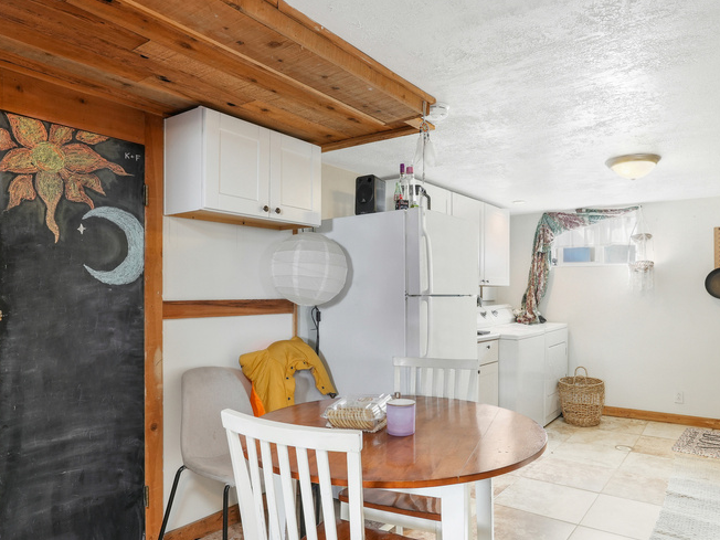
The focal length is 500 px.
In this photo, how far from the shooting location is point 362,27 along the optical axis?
1851 millimetres

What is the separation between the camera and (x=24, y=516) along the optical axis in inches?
82.8

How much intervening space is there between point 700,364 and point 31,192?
18.0 feet

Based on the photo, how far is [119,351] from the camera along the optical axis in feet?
8.01

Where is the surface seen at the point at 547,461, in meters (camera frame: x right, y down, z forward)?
(1.47, 1.49, 3.74)

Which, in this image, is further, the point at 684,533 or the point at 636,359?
the point at 636,359

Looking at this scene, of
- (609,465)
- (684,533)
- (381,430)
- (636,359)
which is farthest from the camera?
(636,359)

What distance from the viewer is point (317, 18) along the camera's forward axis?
1807 mm

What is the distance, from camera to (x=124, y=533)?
241 centimetres

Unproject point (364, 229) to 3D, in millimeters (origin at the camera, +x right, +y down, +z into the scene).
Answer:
(40, -250, 3080)

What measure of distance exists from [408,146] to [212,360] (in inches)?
70.1

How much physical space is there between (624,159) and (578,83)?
1.39m

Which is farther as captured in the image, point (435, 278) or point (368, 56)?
point (435, 278)

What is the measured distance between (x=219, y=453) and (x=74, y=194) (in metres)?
1.41

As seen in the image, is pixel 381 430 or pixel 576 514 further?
pixel 576 514

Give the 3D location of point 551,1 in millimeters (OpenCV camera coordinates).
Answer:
(636, -884, 1631)

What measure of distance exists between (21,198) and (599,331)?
16.8ft

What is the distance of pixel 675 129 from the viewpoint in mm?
2793

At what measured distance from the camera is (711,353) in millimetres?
4597

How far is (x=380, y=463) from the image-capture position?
4.74 feet

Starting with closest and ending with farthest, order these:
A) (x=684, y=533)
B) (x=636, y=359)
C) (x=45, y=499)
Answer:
(x=45, y=499), (x=684, y=533), (x=636, y=359)

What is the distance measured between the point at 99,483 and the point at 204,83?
1.88 metres

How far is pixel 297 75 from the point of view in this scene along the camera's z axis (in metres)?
2.14
